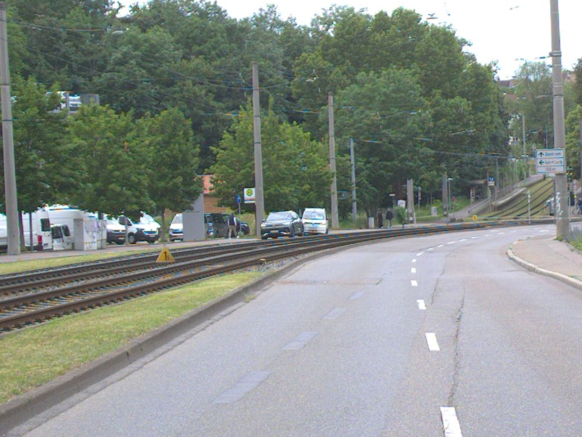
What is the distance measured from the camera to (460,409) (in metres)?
14.8

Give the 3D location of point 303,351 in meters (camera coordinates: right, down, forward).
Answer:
(0.12, 1.38, 20.56)

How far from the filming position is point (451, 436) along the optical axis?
13.0 meters

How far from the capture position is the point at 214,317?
85.3 feet

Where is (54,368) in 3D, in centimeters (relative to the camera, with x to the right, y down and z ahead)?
(-214, 135, 1793)

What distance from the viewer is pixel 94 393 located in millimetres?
16126

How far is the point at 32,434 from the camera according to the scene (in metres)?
13.4

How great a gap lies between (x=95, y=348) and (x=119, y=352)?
1.03 metres

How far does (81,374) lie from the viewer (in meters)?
16.9

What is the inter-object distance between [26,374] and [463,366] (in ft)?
13.7

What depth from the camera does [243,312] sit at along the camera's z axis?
28810mm

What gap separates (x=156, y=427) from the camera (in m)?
13.7

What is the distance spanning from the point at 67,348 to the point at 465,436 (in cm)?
799

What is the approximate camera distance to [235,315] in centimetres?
2770

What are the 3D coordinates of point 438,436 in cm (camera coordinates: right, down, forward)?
(98, 143, 1300)
